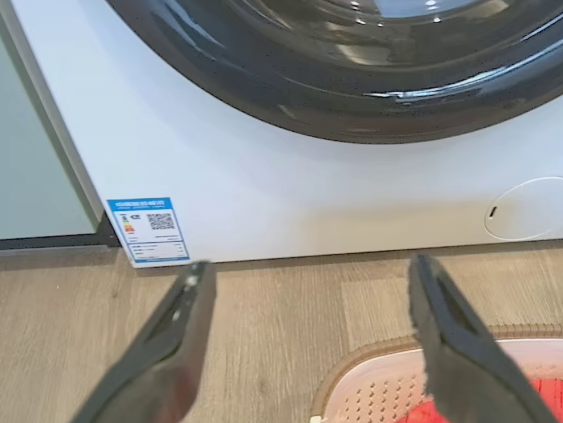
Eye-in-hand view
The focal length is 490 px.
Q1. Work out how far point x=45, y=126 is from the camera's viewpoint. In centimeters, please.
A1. 47.9 cm

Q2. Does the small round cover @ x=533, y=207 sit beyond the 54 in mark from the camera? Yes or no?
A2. no

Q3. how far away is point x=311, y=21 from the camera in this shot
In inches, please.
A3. 15.1 in

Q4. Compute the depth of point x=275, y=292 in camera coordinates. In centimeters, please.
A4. 62.2 cm

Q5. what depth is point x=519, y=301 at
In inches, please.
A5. 23.0 in

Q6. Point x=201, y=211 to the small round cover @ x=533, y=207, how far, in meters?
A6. 0.389 m

